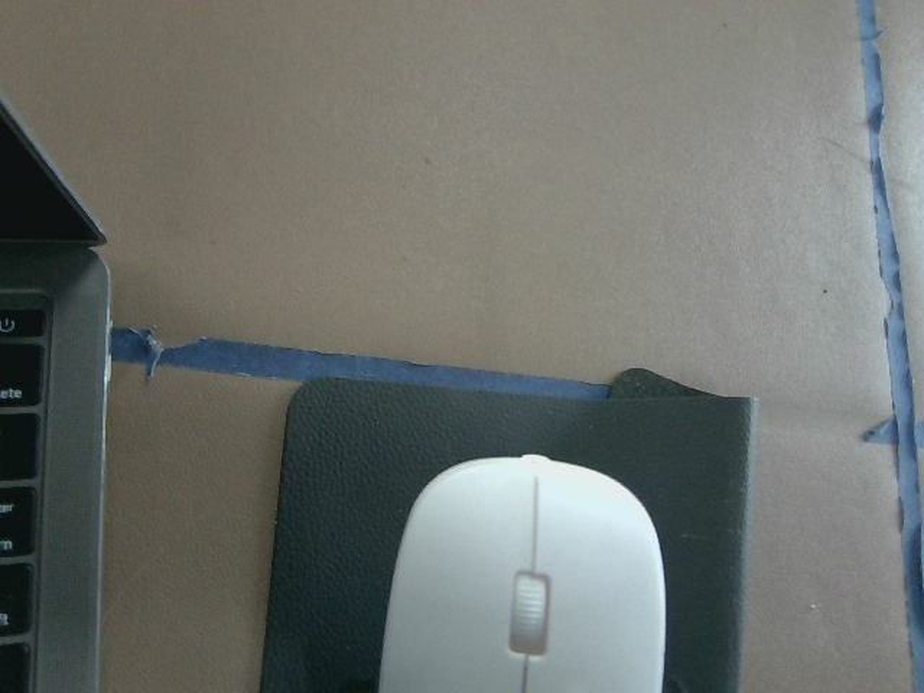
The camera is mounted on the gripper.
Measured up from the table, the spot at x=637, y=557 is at 3.1 inches.
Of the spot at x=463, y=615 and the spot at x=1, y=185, the spot at x=1, y=185 is lower.
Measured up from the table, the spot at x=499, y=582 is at 2.9 inches.
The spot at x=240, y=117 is 0.0 inches above the table.
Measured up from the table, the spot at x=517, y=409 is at 0.0 inches.
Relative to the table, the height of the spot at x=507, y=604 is 2.9 inches.
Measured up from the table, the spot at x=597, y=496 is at 2.9 inches.
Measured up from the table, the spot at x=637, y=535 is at 3.0 inches.
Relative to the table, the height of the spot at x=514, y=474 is 2.8 inches.
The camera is 8.0 inches above the table.
